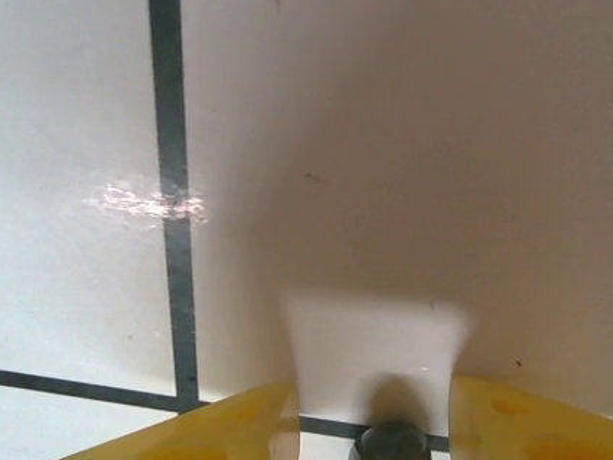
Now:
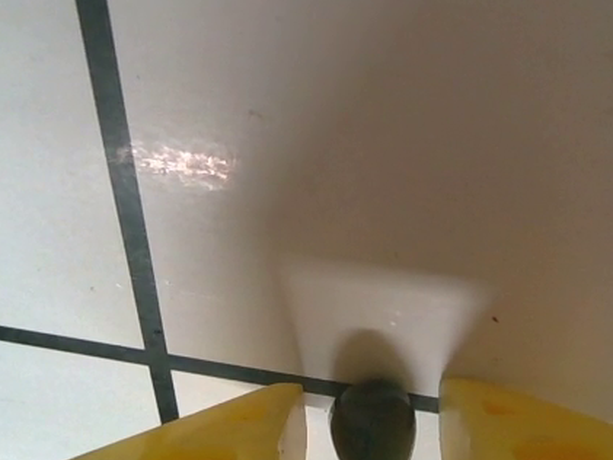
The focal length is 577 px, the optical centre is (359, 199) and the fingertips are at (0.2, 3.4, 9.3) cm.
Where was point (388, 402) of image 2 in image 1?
[406, 442]
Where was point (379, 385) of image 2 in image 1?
[398, 426]
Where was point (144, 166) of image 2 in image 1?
[199, 222]
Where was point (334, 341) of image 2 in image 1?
[357, 386]
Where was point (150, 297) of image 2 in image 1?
[188, 345]
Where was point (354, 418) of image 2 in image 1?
[376, 459]
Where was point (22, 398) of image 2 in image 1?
[39, 447]
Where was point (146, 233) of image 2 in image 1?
[192, 284]
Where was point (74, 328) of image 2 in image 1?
[105, 375]
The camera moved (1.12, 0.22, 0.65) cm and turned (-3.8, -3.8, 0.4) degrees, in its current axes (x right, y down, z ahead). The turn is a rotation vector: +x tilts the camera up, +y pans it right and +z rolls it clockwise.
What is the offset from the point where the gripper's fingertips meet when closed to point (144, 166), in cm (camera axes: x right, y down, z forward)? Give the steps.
In image 1: (199, 222)
Lens distortion: small
With the camera's turn undone = (199, 222) rotated by (3.8, 3.8, -0.4) degrees = (240, 185)
Shift in x = 240 − 144 = 96 px
Pixels from centre = 240 − 359 = -119 px
Depth = (focal length × move right − pixels from centre × move ahead) ÷ shift = (577 × 1.12 − (-119) × 0.65) ÷ 96 = (646.24 − (-77.35)) ÷ 96 = 723.59 ÷ 96 = 7.5 cm
Right of the camera = (x − centre x) × depth ÷ focal length = (144 − 359) × 7.5 ÷ 577 = -2.8 cm
Down from the camera = (y − centre y) × depth ÷ focal length = (166 − 199) × 7.5 ÷ 577 = -0.4 cm
From the fingertips = (right, down, depth) − fingertips = (-2.8, -0.4, 7.5) − (0.2, 3.4, 9.3) = (-3.0, -3.8, -1.8) cm
Would closing now pinch that exact spot? no
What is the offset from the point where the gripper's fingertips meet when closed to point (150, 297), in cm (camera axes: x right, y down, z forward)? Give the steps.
In image 1: (188, 345)
Lens distortion: small
With the camera's turn undone = (188, 345) rotated by (3.8, 3.8, -0.4) degrees = (232, 304)
Shift in x = 232 − 150 = 82 px
Pixels from centre = 232 − 359 = -127 px
Depth = (focal length × move right − pixels from centre × move ahead) ÷ shift = (577 × 1.12 − (-127) × 0.65) ÷ 82 = (646.24 − (-82.55)) ÷ 82 = 728.79 ÷ 82 = 8.9 cm
Right of the camera = (x − centre x) × depth ÷ focal length = (150 − 359) × 8.9 ÷ 577 = -3.2 cm
Down from the camera = (y − centre y) × depth ÷ focal length = (297 − 199) × 8.9 ÷ 577 = 1.5 cm
From the fingertips = (right, down, depth) − fingertips = (-3.2, 1.5, 8.9) − (0.2, 3.4, 9.3) = (-3.4, -1.9, -0.4) cm
Would closing now pinch that exact spot? no
